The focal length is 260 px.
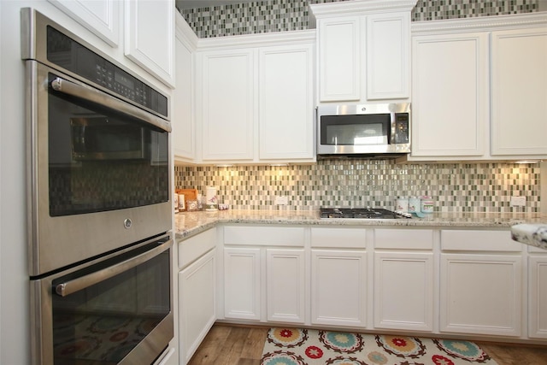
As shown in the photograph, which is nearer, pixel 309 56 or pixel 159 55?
pixel 159 55

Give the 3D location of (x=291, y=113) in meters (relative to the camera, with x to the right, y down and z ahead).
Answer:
(0.15, -0.58, 2.15)

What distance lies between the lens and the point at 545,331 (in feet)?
5.68

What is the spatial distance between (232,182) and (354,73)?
1438mm

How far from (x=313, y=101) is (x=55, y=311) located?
199cm

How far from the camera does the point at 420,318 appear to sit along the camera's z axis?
182 centimetres

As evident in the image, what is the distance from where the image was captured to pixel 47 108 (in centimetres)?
65

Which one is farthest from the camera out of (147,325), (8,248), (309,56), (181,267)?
(309,56)

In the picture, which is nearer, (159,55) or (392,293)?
(159,55)

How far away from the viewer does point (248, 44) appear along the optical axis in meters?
2.18

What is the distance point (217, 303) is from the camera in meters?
1.97

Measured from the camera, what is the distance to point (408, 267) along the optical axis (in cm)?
183

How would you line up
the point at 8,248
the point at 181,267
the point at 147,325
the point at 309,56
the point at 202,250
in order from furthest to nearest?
1. the point at 309,56
2. the point at 202,250
3. the point at 181,267
4. the point at 147,325
5. the point at 8,248

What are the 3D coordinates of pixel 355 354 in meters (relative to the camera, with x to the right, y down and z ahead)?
(0.54, 1.12, 1.69)

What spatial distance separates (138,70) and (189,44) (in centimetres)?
124

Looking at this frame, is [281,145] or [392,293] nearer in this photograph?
[392,293]

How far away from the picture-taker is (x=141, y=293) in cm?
105

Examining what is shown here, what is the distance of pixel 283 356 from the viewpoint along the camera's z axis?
1664mm

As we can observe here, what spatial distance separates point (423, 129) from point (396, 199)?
0.65 metres

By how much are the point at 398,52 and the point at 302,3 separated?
1.10 meters

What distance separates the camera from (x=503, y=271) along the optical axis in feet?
5.77

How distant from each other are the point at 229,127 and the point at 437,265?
1.91 metres

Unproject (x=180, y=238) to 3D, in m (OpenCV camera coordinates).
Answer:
(-0.49, 0.29, 1.37)
